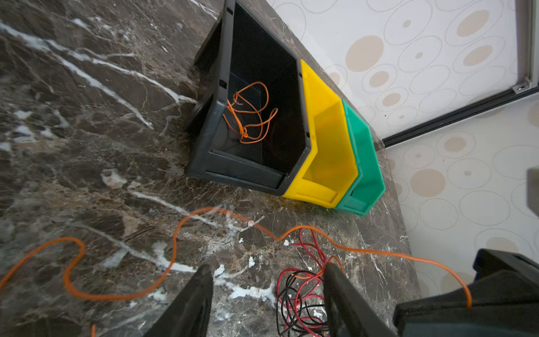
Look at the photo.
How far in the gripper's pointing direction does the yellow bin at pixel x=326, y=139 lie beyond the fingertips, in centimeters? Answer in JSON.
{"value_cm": 26.3}

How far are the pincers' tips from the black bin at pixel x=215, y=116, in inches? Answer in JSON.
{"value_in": 4.4}

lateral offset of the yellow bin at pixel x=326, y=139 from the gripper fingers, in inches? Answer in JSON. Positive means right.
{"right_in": 4.4}

